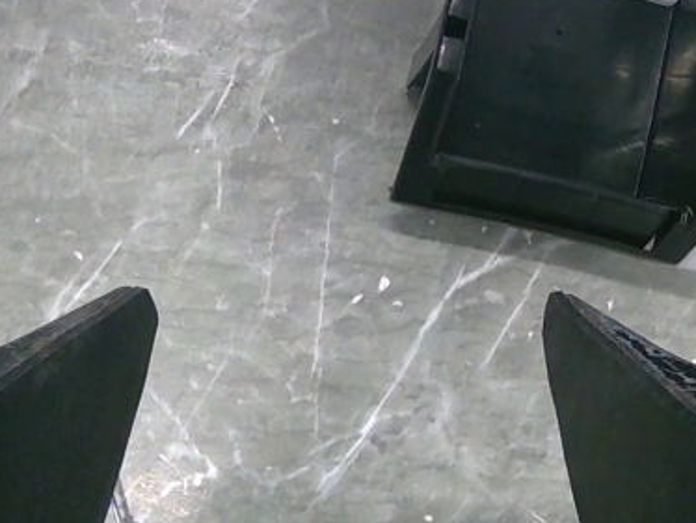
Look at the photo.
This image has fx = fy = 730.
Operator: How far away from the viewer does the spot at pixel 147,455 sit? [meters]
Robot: Somewhere near 0.309 m.
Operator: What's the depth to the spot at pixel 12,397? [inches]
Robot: That's 4.0 in.
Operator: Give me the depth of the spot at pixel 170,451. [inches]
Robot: Depth: 12.2 in.
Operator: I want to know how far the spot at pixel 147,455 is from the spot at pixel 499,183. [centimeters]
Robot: Best guess: 18.1 cm.
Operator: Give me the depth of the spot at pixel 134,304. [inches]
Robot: It's about 5.9 in away.
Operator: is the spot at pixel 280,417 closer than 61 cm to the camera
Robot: Yep
